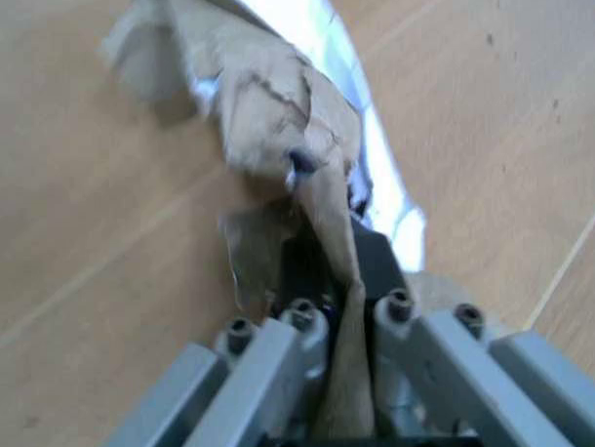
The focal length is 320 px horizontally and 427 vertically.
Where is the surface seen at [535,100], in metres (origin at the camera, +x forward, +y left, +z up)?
(0.206, -0.157, 0.061)

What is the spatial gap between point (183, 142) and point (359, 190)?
102 mm

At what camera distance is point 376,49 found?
0.21 meters

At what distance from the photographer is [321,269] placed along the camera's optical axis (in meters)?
0.11

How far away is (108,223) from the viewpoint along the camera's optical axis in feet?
0.51

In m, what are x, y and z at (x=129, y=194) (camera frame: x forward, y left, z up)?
(0.163, 0.089, 0.011)

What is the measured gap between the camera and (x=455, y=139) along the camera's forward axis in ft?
0.62

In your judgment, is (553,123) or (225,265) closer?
(225,265)

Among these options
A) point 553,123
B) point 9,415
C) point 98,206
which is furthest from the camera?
point 553,123

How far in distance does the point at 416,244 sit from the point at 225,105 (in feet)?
0.33

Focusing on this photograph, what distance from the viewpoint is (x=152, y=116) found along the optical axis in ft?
0.60

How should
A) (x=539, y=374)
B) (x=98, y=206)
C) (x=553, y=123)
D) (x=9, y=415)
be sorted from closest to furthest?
(x=539, y=374) < (x=9, y=415) < (x=98, y=206) < (x=553, y=123)

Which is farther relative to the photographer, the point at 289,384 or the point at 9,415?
the point at 9,415

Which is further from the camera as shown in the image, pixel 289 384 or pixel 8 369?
pixel 8 369

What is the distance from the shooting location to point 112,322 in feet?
0.46

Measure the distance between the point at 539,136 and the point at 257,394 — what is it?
8.56 inches

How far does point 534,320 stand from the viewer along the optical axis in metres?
0.15

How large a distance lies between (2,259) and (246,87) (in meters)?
0.13

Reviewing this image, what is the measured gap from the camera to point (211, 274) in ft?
0.49

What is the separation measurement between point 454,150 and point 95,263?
20.0 centimetres

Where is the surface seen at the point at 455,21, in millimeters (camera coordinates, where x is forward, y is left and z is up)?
(230, -116, 111)

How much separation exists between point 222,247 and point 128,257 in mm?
46

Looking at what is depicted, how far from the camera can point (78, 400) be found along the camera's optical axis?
128mm
